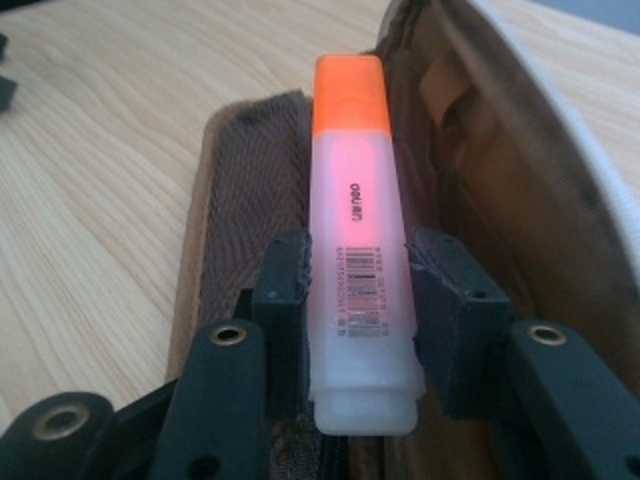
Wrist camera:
The scene depth at the spot at 195,33 is 38 centimetres.
Measured from the camera, the spot at 113,357 is 18 centimetres away.
The spot at 103,371 has a depth from the camera of 18 centimetres.
The actual distance between the spot at 195,33 and the spot at 227,101 is close to 12 centimetres.
The spot at 227,101 sits 31 centimetres from the camera.
